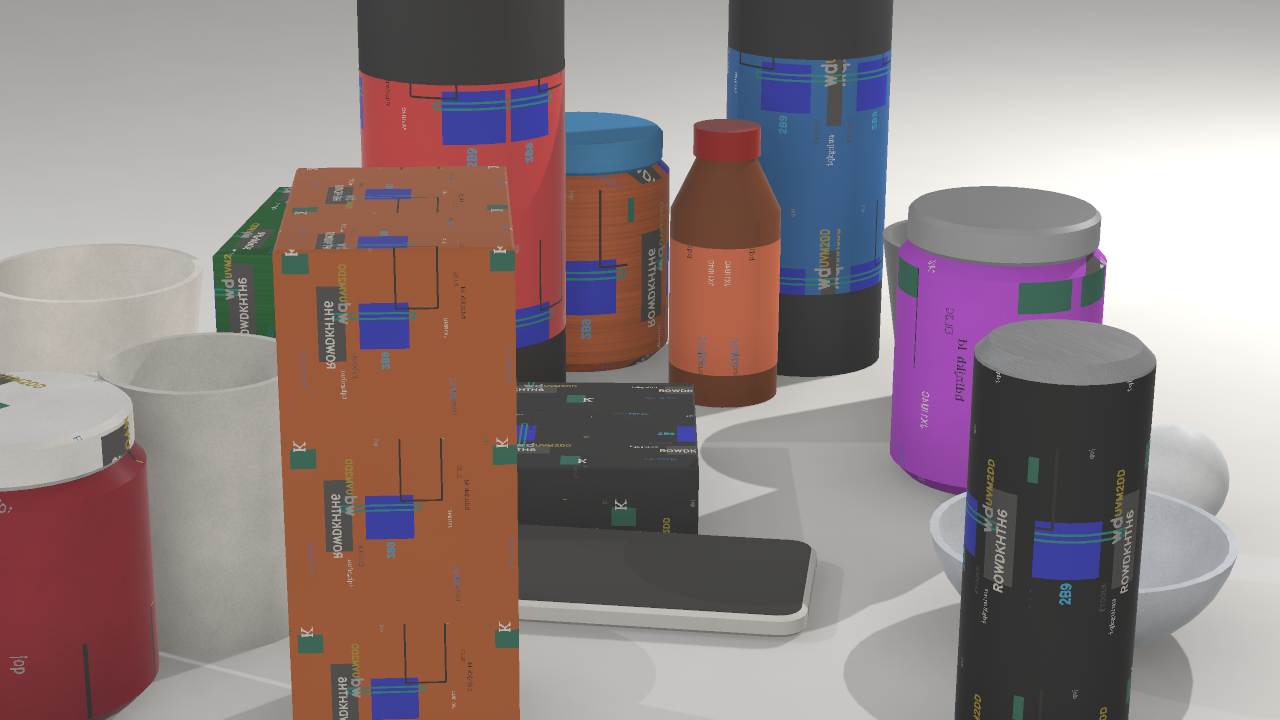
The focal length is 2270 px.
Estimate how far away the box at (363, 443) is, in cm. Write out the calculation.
Real span ≈ 6.4 cm
Endpoints: (281, 445), (516, 442)
Apparent span = √((516 − 281)² + (445 − 442)²) = 235 px
Distance = focal length × real span / apparent span = 2270 × 6.4 / 235 = 61.8 cm
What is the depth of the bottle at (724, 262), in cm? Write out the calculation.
Real span ≈ 12.9 cm
Endpoints: (722, 407), (727, 119)
Apparent span = √((727 − 722)² + (407 − 119)²) = 288 px
Distance = focal length × real span / apparent span = 2270 × 12.9 / 288 = 101.7 cm
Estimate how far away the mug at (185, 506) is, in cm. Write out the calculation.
Real span ≈ 11.4 cm
Endpoints: (177, 335), (192, 654)
Apparent span = √((192 − 177)² + (654 − 335)²) = 319 px
Distance = focal length × real span / apparent span = 2270 × 11.4 / 319 = 81.1 cm
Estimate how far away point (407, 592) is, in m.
0.639
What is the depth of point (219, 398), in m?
0.748
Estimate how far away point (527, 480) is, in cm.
86.8
